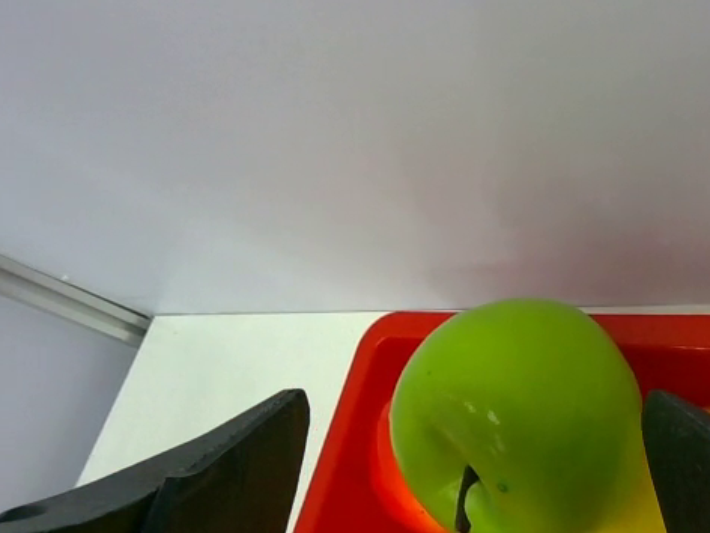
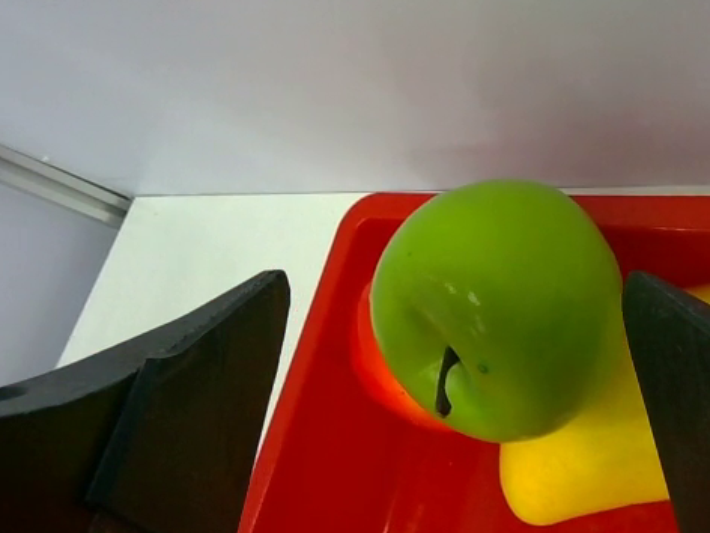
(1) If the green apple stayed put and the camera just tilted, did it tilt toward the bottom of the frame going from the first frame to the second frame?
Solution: Yes
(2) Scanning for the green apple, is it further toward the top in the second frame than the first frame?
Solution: Yes
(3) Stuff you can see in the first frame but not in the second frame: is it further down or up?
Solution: Up
